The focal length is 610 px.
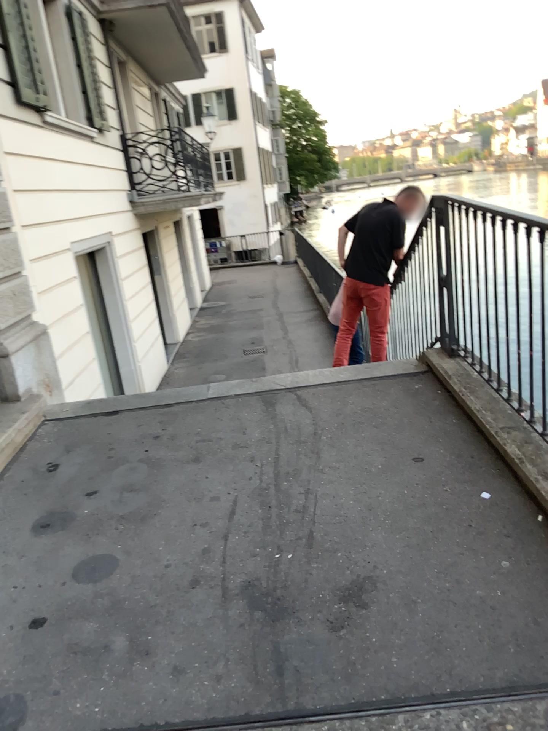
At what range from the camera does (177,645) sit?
2.02m

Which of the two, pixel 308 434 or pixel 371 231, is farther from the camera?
pixel 371 231

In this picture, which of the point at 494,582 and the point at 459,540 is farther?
the point at 459,540

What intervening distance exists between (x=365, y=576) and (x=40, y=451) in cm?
222

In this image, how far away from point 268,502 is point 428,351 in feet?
5.88

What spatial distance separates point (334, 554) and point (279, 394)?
177 centimetres

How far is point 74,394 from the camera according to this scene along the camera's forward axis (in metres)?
4.71

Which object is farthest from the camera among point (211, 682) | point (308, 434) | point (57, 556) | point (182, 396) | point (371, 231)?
point (371, 231)

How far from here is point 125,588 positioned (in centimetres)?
232

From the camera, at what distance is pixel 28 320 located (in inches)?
175

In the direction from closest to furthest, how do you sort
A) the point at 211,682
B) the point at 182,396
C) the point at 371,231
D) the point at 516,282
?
the point at 211,682
the point at 516,282
the point at 182,396
the point at 371,231

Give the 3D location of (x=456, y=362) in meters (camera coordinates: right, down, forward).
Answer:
(1.10, 0.00, 3.65)

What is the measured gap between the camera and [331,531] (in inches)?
99.4

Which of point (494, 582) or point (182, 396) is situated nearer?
point (494, 582)

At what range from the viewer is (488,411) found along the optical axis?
3129 mm

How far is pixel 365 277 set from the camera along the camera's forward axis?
496 centimetres

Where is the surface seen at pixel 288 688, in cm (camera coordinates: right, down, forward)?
(4, 97, 182)

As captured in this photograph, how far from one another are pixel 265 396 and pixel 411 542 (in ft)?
5.99

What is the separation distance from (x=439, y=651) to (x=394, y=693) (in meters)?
0.22

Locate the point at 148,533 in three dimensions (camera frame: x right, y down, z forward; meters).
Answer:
(-0.55, 0.75, 2.64)

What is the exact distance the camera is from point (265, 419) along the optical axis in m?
3.67

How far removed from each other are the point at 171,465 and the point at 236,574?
3.37 ft

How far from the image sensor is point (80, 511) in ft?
9.48
